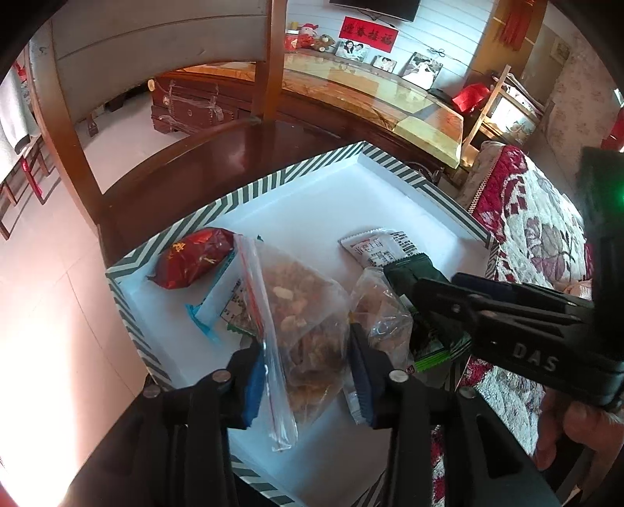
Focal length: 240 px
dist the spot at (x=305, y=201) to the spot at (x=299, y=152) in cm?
11.6 cm.
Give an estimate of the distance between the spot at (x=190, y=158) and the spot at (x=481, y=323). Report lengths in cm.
33.4 cm.
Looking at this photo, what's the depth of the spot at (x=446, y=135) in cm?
49.5 cm.
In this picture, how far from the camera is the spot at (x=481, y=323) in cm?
7.8 cm.
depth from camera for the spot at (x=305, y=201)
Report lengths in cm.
23.7 cm.
